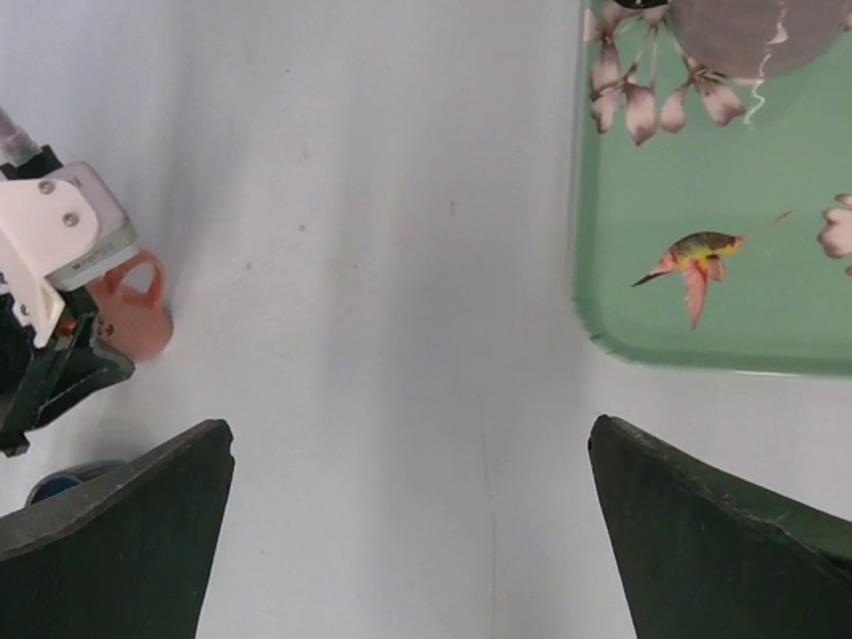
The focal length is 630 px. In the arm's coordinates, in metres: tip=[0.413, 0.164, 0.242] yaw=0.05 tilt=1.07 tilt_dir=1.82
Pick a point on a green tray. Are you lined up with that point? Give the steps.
Green tray: pixel (784, 313)
Where the gripper would land if lowered vertically: (545, 442)
Gap right in the image ≈ 0.125 m
Gap up in the image ≈ 0.065 m
Image right, in the arm's axes = (cos(yaw), sin(yaw)) = (cos(0.05), sin(0.05)) = (0.999, 0.050)
Image up, in the arm's axes = (-sin(yaw), cos(yaw)) = (-0.050, 0.999)
Move = gap right × image right + gap up × image up = 0.125 × (0.999, 0.050) + 0.065 × (-0.050, 0.999) = (0.122, 0.071) m
New position = tip + move = (0.413, 0.164) + (0.122, 0.071) = (0.535, 0.235) m
Distance to move = √(0.122² + 0.071²) = 0.141 m
Lined up (within 0.02 m)? 0.141 ≥ 0.02, so no
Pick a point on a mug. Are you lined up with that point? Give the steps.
Mug: pixel (749, 26)
Where the gripper would land if lowered vertically: (545, 442)
Gap right in the image ≈ 0.111 m
Gap up in the image ≈ 0.194 m
Image right, in the arm's axes = (cos(yaw), sin(yaw)) = (cos(0.05), sin(0.05)) = (0.999, 0.050)
Image up, in the arm's axes = (-sin(yaw), cos(yaw)) = (-0.050, 0.999)
Move = gap right × image right + gap up × image up = 0.111 × (0.999, 0.050) + 0.194 × (-0.050, 0.999) = (0.101, 0.199) m
New position = tip + move = (0.413, 0.164) + (0.101, 0.199) = (0.514, 0.363) m
Distance to move = √(0.101² + 0.199²) = 0.223 m
Lined up (within 0.02 m)? 0.223 ≥ 0.02, so no
